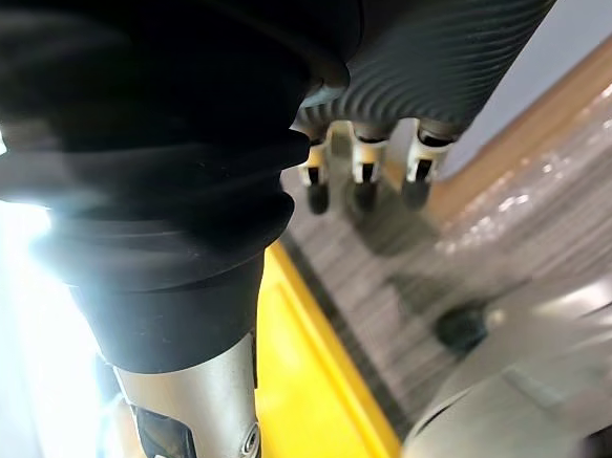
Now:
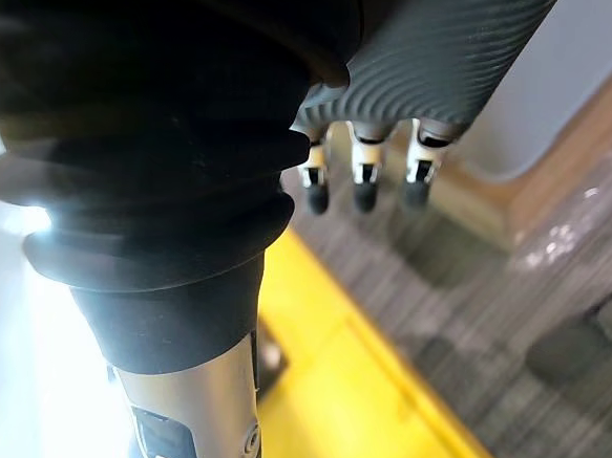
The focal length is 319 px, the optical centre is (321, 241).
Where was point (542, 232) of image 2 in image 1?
[475, 219]
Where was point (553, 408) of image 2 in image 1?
[447, 367]
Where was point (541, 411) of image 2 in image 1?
[437, 367]
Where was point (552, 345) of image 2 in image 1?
[458, 317]
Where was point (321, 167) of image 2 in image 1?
on the gripper
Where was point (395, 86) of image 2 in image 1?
on the gripper
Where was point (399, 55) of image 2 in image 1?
on the gripper
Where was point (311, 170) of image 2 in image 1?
on the gripper
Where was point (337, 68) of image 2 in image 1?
on the gripper
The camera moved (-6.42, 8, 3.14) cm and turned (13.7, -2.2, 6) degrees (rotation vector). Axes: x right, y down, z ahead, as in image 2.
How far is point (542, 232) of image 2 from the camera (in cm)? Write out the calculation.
Same point in image 1: (475, 219)
Lens distortion: small
With the camera's turn undone = (475, 219) rotated by (-13.7, 2.2, -6) degrees = (492, 279)
Parallax in x = 492 - 542 = -50 px
Pixels from centre = 492 - 321 = 171 px
Depth = (focal length * move right - pixels from centre * move ahead) / parallax = (319 * (-6.42) - 171 * 3.14) / (-50) = (-2047.98 - 536.94) / (-50) = -2584.92 / (-50) = 51.7 cm
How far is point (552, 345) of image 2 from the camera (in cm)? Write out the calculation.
Same point in image 1: (458, 317)
Lens distortion: small
With the camera's turn undone = (458, 317) rotated by (-13.7, 2.2, -6) degrees = (498, 389)
Parallax in x = 498 - 552 = -54 px
Pixels from centre = 498 - 321 = 177 px
Depth = (focal length * move right - pixels from centre * move ahead) / parallax = (319 * (-6.42) - 177 * 3.14) / (-54) = (-2047.98 - 555.78) / (-54) = -2603.76 / (-54) = 48.2 cm
